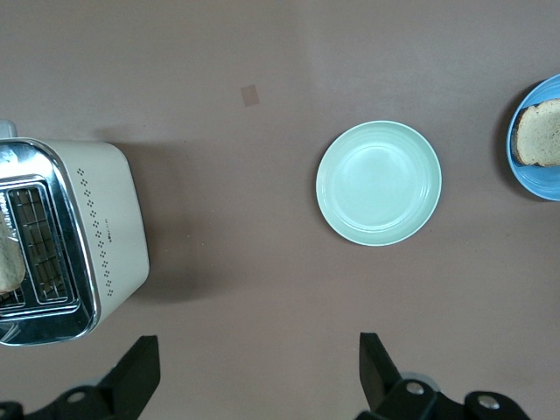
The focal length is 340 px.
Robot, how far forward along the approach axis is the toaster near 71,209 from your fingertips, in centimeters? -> 22.6 cm
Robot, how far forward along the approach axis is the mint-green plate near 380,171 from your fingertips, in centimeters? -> 39.5 cm
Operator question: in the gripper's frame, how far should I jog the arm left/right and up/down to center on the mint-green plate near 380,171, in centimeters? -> 16.7 cm right, then 9.7 cm up
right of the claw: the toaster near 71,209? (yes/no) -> No
